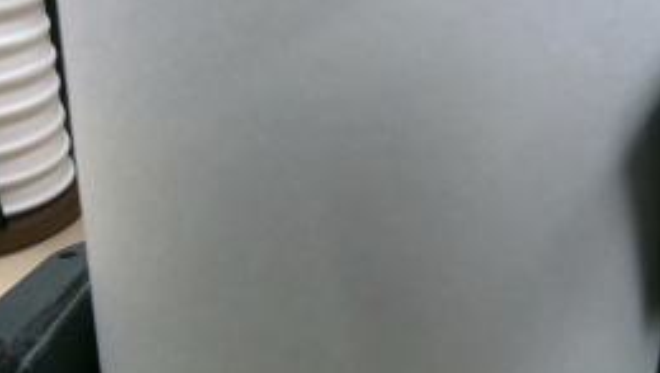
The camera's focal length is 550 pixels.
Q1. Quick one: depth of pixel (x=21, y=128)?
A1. 9.4 in

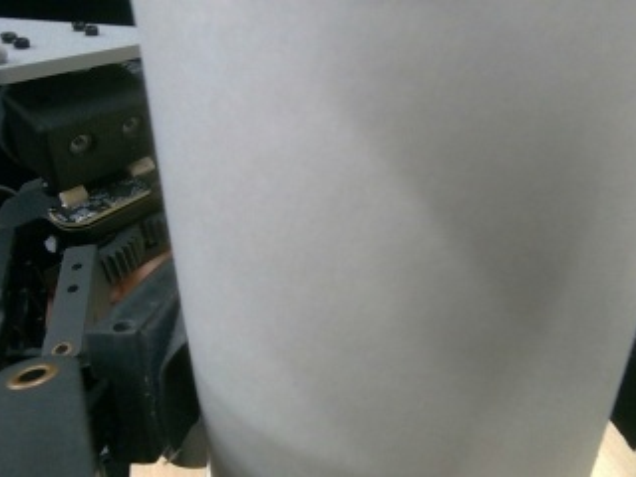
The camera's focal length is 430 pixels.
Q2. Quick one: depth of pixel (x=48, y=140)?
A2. 5.6 in

